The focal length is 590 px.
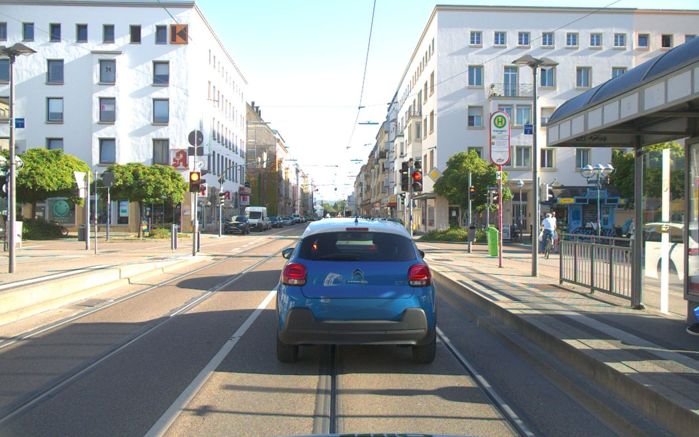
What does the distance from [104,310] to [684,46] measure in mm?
8984

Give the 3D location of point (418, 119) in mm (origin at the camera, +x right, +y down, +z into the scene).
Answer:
(6166, -8810, 56879)

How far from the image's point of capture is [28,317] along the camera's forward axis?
870cm

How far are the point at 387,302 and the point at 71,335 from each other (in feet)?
14.7

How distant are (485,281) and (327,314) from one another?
5.94m

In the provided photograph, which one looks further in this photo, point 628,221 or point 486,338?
point 628,221

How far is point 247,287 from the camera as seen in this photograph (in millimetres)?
12726

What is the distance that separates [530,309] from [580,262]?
11.5 ft

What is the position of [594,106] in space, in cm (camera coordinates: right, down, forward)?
(282, -122, 694)

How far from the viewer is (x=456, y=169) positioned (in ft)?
131

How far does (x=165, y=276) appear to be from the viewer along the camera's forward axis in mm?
14930

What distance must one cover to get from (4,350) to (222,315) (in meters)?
3.02

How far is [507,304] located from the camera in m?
8.18

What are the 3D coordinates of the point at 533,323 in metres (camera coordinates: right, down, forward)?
(2.07, 1.20, 6.82)

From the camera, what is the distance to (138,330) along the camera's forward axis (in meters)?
8.02

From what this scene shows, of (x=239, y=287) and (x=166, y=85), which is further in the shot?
(x=166, y=85)

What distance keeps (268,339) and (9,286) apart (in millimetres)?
5553

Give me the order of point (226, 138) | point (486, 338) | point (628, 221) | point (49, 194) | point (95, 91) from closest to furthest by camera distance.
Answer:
point (486, 338) < point (628, 221) < point (49, 194) < point (95, 91) < point (226, 138)

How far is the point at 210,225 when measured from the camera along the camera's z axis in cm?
5449

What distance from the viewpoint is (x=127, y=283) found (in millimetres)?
12964

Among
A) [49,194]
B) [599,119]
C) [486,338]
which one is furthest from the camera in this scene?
[49,194]

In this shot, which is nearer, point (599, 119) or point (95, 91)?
point (599, 119)

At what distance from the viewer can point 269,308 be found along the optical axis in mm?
9537
